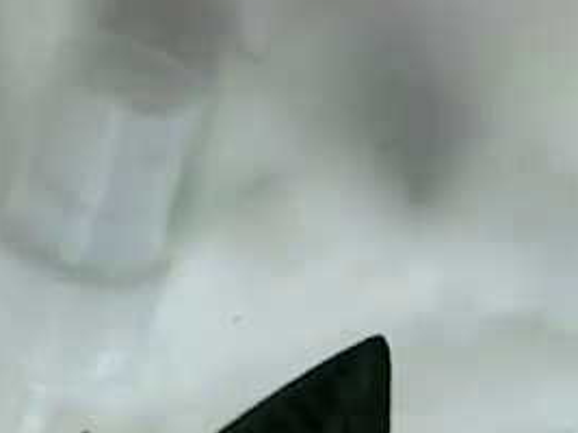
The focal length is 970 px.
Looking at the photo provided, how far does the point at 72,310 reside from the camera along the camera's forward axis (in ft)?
0.512

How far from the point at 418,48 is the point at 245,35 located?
0.023m

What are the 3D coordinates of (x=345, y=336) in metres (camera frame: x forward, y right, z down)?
(0.152, 0.009, 0.019)

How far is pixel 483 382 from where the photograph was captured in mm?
152

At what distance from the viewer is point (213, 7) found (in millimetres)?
136

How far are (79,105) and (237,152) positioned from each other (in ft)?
0.072

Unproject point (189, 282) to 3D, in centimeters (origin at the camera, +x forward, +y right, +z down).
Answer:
(15.2, -1.5, 1.0)

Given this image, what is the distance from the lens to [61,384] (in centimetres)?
16.2

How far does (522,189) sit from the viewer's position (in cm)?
14.0

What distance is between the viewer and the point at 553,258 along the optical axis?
143mm

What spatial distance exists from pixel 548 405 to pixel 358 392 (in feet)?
0.139

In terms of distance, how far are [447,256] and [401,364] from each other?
0.020m

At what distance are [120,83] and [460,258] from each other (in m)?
0.054

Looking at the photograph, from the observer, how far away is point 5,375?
163mm

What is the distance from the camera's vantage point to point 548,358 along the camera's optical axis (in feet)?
0.490

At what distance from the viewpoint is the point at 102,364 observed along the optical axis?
15.9 centimetres

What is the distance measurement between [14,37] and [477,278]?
0.072m

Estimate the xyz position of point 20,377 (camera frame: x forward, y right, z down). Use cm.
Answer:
(16.2, -4.1, 2.6)
